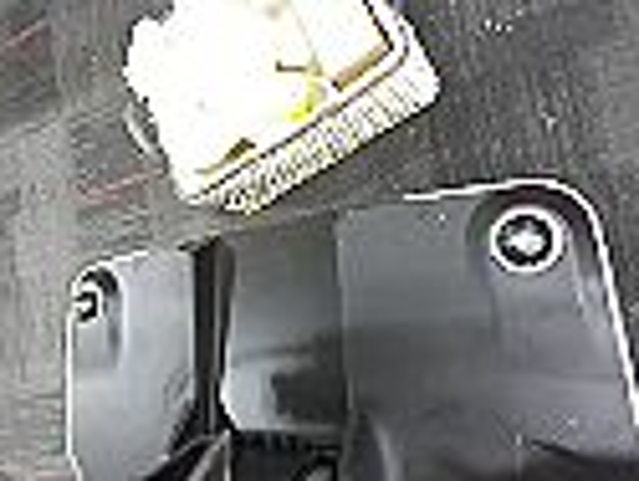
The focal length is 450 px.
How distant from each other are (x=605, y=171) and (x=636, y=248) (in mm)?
106

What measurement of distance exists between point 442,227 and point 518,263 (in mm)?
73

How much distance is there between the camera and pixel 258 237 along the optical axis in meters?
0.567

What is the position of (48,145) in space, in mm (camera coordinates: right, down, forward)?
(-657, -230, 1045)

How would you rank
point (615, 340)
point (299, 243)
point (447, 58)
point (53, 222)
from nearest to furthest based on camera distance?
point (615, 340) → point (299, 243) → point (447, 58) → point (53, 222)

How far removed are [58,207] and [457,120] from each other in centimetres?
90.6

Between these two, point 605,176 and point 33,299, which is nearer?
point 605,176

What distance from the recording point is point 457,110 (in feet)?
2.243

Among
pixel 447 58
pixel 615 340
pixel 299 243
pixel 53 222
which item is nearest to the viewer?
pixel 615 340

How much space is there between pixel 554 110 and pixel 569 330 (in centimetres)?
38.1

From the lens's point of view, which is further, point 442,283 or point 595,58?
point 595,58

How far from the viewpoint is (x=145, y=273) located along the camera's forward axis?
0.580 m

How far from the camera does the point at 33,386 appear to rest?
106.2cm

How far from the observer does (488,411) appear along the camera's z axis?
39.1 cm

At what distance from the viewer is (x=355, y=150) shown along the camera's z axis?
746 mm

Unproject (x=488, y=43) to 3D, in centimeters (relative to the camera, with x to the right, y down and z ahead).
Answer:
(24.6, -28.8, 66.7)

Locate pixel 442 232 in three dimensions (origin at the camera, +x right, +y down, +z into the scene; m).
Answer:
(0.115, -0.007, 0.428)

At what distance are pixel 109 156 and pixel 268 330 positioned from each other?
0.663 meters

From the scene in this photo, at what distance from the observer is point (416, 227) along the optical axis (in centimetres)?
43.8

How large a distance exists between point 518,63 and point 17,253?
1175mm

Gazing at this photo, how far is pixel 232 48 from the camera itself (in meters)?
0.633

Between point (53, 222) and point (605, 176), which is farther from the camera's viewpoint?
point (53, 222)

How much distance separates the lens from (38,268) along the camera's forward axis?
1060mm
